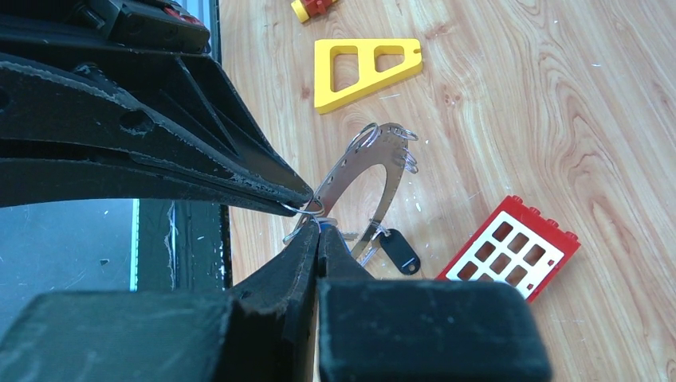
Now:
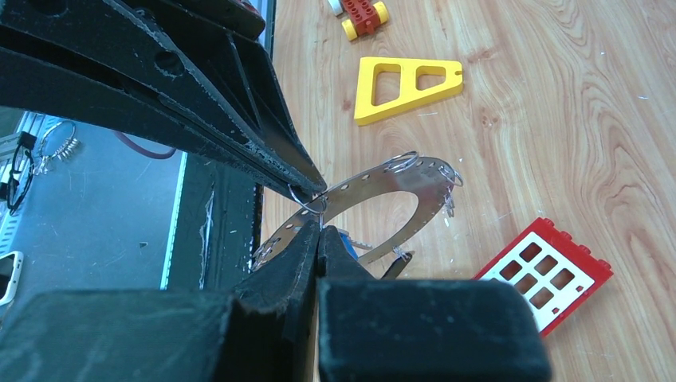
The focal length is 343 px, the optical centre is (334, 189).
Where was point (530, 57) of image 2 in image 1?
[487, 30]
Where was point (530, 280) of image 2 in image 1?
[504, 259]
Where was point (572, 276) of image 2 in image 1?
[543, 251]
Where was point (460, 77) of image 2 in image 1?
[419, 55]
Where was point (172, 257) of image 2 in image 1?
[138, 272]
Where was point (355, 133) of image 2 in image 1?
[318, 122]
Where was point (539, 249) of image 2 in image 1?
[510, 228]
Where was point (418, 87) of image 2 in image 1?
[378, 69]
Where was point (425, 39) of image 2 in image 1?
[380, 16]
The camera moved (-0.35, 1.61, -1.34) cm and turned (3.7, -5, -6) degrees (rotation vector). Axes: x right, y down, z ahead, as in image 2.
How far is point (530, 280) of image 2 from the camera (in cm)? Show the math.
Match in image 1: (504, 259)
Lens distortion: small
With the camera's turn undone = (504, 259) rotated by (-3.7, 5, 6) degrees = (536, 307)
Parallax in y = 307 - 280 = 27 px
Pixels from centre = 307 - 189 = 118 px
Depth = (focal length * move down - pixels from centre * move ahead) / parallax = (343 * 1.61 - 118 * (-1.34)) / 27 = (552.23 - (-158.12)) / 27 = 710.35 / 27 = 26.3 cm
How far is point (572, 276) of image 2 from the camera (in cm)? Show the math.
Match in image 1: (543, 251)
Lens distortion: small
With the camera's turn undone = (543, 251) rotated by (-3.7, 5, 6) degrees = (581, 304)
Parallax in y = 304 - 276 = 28 px
Pixels from centre = 304 - 189 = 115 px
Depth = (focal length * move down - pixels from centre * move ahead) / parallax = (343 * 1.61 - 115 * (-1.34)) / 28 = (552.23 - (-154.1)) / 28 = 706.33 / 28 = 25.2 cm
